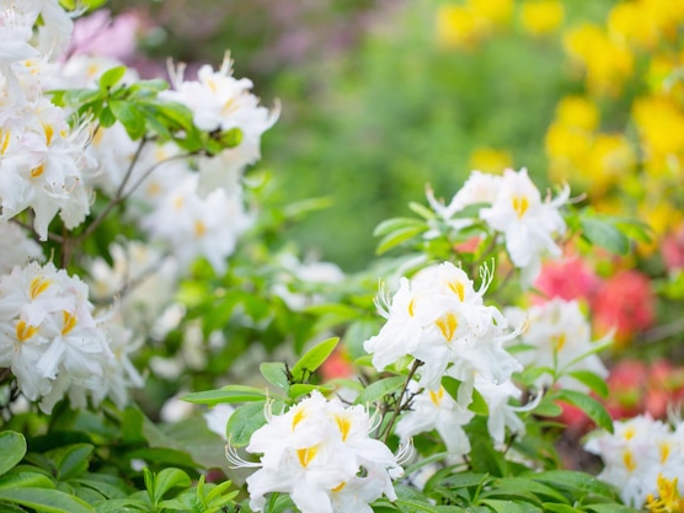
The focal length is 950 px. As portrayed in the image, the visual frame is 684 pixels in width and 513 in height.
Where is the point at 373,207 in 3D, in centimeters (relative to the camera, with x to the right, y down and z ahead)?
(14, -23, 436)

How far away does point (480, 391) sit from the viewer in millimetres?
1184

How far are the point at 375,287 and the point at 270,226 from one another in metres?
0.60

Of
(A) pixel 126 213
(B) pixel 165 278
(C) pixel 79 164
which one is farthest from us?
(B) pixel 165 278

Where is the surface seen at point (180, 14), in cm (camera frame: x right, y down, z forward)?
(-74, -110, 430)

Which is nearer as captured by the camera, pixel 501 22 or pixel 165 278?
pixel 165 278

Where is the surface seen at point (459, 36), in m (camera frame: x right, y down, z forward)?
(0.58, -1.09, 4.68)

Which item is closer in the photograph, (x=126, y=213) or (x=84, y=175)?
(x=84, y=175)

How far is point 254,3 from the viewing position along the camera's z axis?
5.71m

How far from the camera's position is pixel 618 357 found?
9.49 feet

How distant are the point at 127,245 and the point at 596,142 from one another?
234 centimetres

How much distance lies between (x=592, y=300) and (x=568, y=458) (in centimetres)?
52

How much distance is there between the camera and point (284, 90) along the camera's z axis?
5.00 meters

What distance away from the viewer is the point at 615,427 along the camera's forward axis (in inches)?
55.3

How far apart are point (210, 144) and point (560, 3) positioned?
3.88m

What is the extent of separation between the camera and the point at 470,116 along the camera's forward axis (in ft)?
15.7

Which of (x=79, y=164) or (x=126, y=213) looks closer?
(x=79, y=164)

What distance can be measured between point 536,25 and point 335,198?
139 centimetres

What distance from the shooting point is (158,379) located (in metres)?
2.17

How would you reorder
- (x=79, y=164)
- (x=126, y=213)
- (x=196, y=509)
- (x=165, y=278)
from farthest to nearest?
(x=165, y=278), (x=126, y=213), (x=79, y=164), (x=196, y=509)

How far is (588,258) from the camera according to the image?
2485mm

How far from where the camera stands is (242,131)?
1334mm

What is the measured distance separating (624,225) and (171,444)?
30.5 inches
